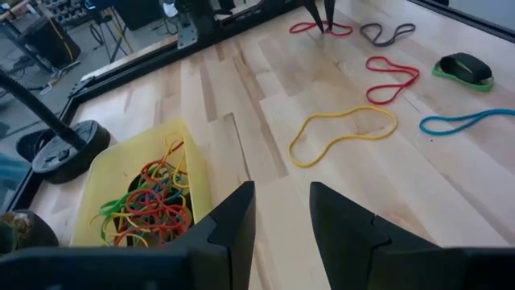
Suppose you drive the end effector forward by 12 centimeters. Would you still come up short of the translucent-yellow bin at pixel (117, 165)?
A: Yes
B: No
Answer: A
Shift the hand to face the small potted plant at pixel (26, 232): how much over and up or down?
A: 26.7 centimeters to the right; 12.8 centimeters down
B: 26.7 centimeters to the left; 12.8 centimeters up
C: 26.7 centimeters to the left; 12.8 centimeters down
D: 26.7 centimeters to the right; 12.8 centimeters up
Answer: C
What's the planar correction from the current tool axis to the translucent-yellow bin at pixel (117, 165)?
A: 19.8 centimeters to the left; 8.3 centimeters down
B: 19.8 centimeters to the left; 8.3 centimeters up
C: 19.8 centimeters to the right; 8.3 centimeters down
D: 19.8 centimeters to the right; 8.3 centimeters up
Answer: A
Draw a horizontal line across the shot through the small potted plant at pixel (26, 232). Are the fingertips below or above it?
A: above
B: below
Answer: A
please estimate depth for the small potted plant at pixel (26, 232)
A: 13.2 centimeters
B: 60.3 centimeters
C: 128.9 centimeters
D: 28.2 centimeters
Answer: D
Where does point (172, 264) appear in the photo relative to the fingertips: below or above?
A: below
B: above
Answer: A
